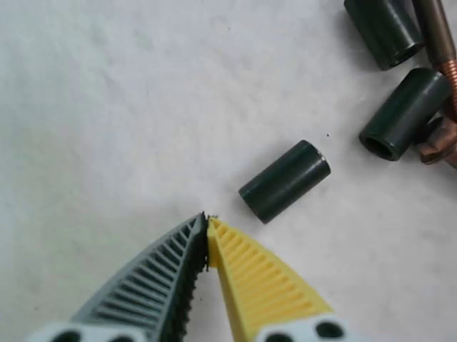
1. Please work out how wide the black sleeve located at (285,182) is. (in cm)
1.9 cm
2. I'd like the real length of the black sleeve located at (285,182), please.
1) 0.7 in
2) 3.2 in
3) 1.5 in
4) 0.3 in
3
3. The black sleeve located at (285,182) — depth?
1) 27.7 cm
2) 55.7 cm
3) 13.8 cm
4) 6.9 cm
3
